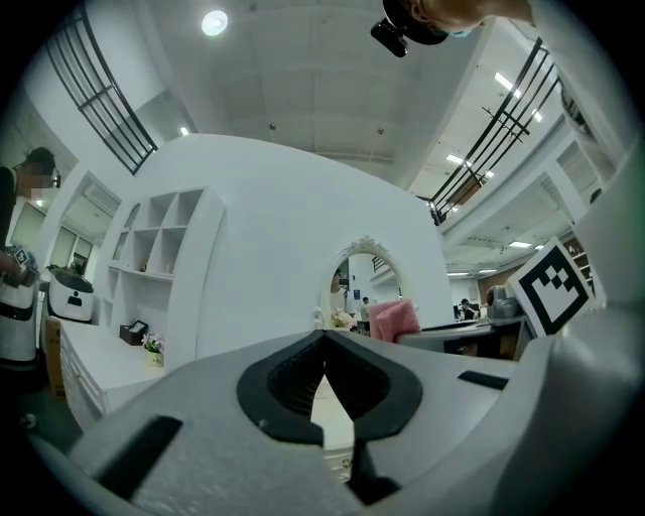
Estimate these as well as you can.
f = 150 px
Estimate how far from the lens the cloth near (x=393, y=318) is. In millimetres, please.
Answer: 156 millimetres, roughly.
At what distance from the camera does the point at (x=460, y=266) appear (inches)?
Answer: Close to 152.8 inches.
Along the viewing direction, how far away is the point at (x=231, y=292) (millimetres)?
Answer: I'd estimate 823 millimetres.
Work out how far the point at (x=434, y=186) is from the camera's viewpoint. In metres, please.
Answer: Maybe 4.109 metres.
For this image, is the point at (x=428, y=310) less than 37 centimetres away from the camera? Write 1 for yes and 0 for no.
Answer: 0
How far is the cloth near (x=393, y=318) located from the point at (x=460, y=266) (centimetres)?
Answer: roughly 578.3 centimetres
